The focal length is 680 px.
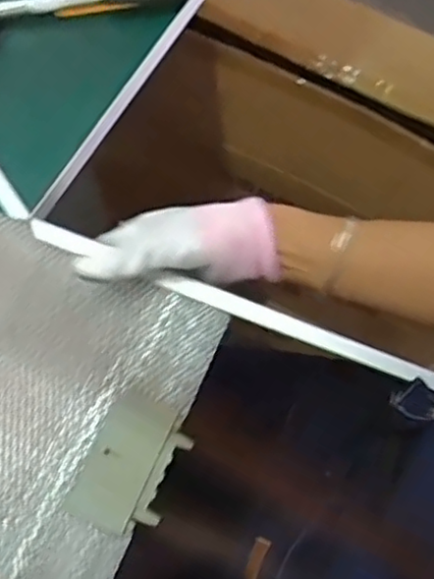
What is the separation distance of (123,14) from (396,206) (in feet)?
1.049

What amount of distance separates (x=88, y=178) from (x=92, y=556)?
61.4 centimetres

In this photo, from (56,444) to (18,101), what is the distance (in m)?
0.311

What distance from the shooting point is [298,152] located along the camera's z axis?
696 mm

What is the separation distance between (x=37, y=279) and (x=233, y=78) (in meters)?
0.297

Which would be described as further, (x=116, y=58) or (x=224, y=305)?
(x=116, y=58)

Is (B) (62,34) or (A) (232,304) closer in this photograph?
(A) (232,304)

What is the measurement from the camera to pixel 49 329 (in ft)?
1.562

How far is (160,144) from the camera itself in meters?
0.786

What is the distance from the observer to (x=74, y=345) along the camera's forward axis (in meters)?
0.471

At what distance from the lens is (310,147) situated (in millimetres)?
681

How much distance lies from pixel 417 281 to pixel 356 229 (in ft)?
0.181

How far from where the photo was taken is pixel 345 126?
0.644 meters

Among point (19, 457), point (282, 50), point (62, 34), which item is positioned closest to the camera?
point (19, 457)

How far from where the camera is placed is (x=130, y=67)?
0.609 metres

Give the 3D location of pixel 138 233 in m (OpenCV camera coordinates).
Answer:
(-0.054, -0.039, 0.477)

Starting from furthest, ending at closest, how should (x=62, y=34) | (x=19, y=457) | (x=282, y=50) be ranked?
1. (x=282, y=50)
2. (x=62, y=34)
3. (x=19, y=457)

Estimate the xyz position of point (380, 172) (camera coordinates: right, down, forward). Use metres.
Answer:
(0.162, -0.115, 0.669)

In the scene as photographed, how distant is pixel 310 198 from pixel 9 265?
36.6 centimetres

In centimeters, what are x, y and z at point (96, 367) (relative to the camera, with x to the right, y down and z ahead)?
(-8.1, 5.3, 46.6)

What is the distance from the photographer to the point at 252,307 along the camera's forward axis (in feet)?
1.528

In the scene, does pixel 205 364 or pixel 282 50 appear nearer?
pixel 205 364

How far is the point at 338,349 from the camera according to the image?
1.484ft
